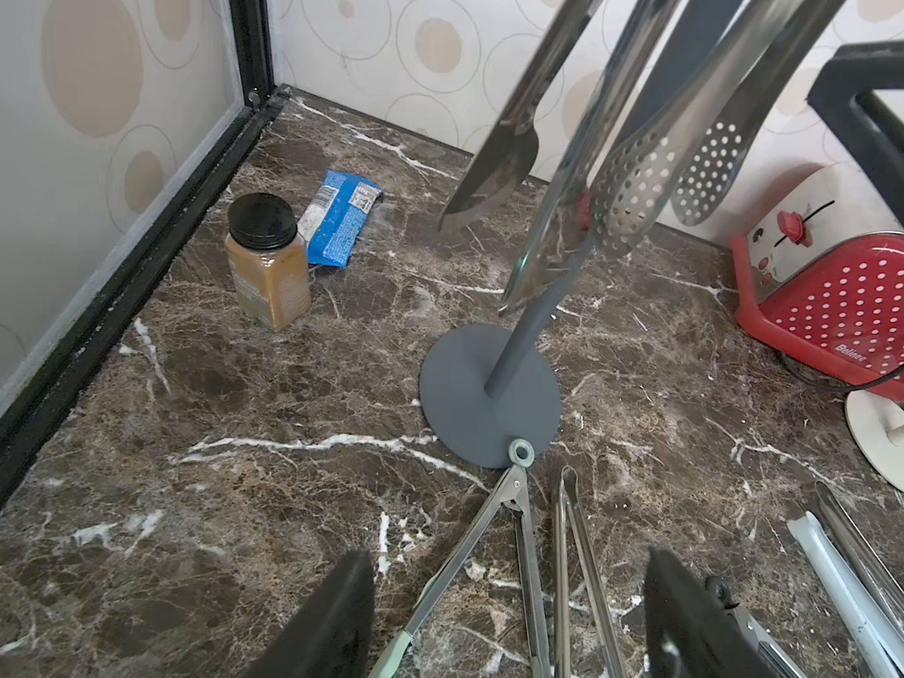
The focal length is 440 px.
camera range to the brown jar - 30.4 centimeters
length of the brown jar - 10.6 centimeters
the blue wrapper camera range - 43.8 centimeters
